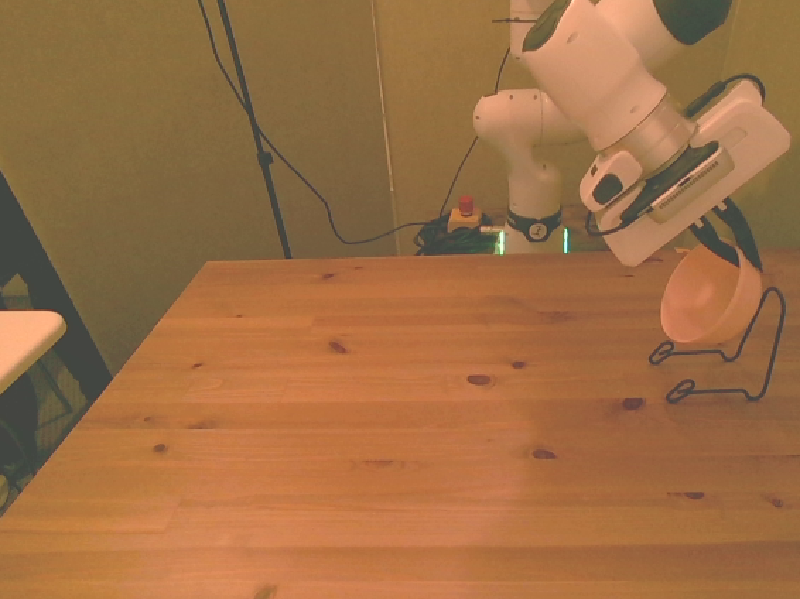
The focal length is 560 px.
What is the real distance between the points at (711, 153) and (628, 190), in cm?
8.6
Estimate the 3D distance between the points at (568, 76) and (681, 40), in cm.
12.9
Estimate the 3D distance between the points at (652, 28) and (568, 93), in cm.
10.8
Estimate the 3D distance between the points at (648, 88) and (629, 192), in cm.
10.0
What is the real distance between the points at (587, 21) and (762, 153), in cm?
21.4
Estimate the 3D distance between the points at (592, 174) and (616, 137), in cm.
5.9
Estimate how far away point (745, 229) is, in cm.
58.5
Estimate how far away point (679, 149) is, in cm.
53.1
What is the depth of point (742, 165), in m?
0.552
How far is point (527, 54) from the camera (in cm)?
53.7
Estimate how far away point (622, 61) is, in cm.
50.9
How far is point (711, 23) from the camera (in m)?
0.529
